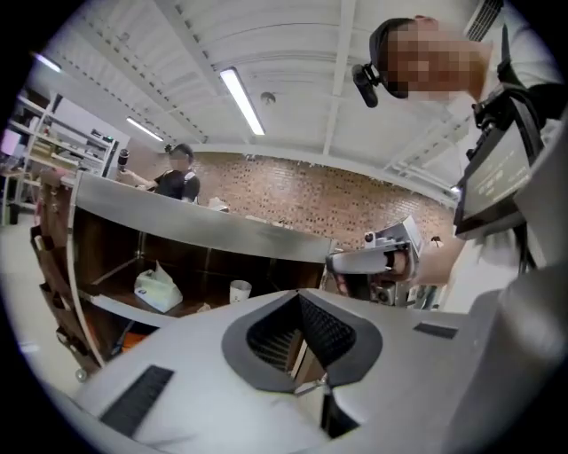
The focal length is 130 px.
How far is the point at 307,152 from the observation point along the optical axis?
235.8 cm

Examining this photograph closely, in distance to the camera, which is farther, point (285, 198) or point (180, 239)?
point (285, 198)

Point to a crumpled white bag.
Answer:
(158, 290)

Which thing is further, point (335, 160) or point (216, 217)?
point (335, 160)

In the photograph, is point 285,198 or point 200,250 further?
point 285,198

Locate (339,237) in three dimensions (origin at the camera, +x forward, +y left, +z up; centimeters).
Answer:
(220.7, -87.6, -20.1)

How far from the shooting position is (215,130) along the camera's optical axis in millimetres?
2374

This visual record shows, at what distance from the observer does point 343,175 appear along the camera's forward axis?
2.266 meters

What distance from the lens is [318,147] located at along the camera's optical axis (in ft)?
7.710

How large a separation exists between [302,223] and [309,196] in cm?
49.0

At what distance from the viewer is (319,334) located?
80mm

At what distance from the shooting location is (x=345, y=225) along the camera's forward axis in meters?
2.204

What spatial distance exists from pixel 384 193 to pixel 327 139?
1.417m

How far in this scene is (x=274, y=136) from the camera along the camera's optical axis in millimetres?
2343

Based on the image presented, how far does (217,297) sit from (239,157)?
9.205 ft

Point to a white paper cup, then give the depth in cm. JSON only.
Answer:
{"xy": [239, 290], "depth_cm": 37.8}

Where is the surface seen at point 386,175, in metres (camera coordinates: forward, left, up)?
(2.139, -1.874, 0.965)

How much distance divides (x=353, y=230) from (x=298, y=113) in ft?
6.860

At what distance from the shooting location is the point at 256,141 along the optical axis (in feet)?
8.325
